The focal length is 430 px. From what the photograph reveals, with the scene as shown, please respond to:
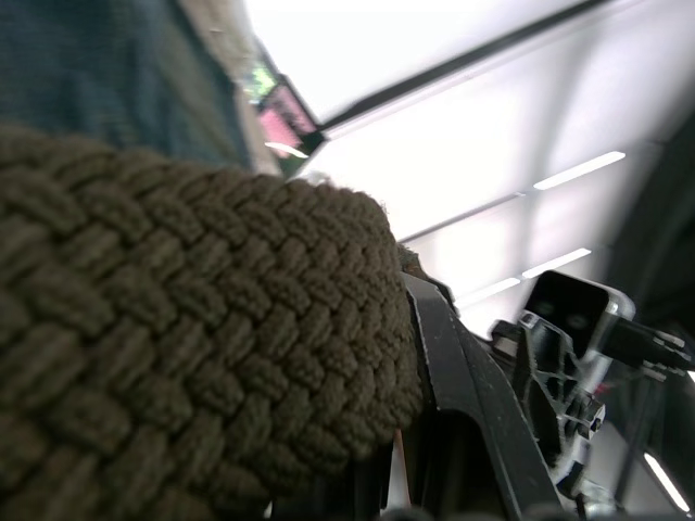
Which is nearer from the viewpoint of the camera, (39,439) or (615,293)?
(39,439)

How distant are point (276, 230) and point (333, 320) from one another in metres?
0.015

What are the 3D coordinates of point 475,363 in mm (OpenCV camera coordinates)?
(21, 16, 69)

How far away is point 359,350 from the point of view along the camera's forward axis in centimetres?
6.1

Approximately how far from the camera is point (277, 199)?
64mm

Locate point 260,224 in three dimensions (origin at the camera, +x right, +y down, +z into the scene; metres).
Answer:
(-0.012, -0.006, 0.061)

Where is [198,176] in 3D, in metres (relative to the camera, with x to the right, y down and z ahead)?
(-0.021, -0.012, 0.061)

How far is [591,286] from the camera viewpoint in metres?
0.231

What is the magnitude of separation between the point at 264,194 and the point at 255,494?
0.134 ft

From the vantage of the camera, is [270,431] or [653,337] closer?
[270,431]

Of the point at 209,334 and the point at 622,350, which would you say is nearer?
the point at 209,334

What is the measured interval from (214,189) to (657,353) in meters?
0.232

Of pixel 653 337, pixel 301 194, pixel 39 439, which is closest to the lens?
pixel 39 439

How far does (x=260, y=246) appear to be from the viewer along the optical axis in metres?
0.060

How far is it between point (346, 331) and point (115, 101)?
0.964ft

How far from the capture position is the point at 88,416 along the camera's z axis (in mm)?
46

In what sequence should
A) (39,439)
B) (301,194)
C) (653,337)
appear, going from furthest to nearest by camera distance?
(653,337) > (301,194) > (39,439)

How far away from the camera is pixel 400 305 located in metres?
0.070

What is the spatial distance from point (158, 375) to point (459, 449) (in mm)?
43

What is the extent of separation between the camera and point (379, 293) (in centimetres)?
6.7

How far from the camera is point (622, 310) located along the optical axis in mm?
225

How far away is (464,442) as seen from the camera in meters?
0.061
